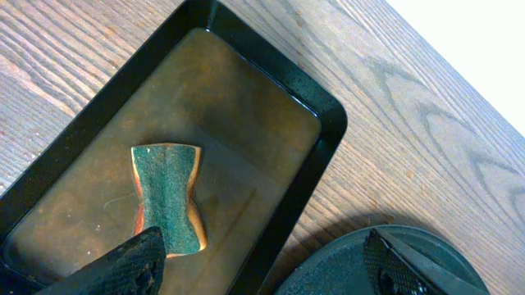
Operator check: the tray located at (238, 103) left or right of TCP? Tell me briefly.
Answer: I'd say left.
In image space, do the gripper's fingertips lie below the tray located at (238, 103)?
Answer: Yes.
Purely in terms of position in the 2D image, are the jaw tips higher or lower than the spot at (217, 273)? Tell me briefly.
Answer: In the 2D image, the jaw tips appear higher than the spot at (217, 273).
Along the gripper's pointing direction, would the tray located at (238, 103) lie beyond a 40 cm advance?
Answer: No.
